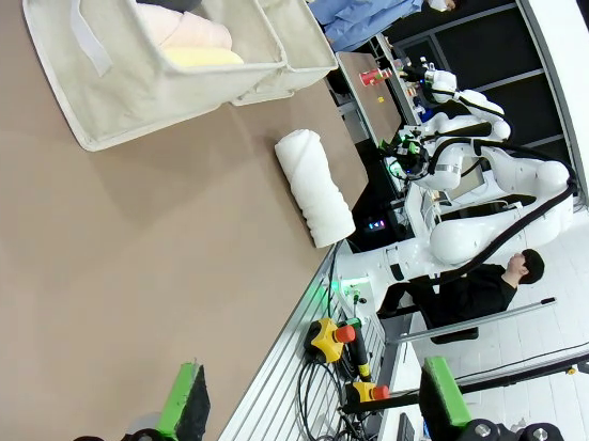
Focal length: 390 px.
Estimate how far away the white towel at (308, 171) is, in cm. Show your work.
Real span ~ 20.7 cm
Edge pixels: (292, 133), (337, 241)
Apparent span = sqrt((337 - 292)**2 + (241 - 133)**2) = 117 px
Depth = focal length * real span / apparent span = 390 * 20.7 / 117 = 69.0 cm
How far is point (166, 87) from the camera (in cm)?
29.5
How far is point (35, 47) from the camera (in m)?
0.28
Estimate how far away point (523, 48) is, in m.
3.32
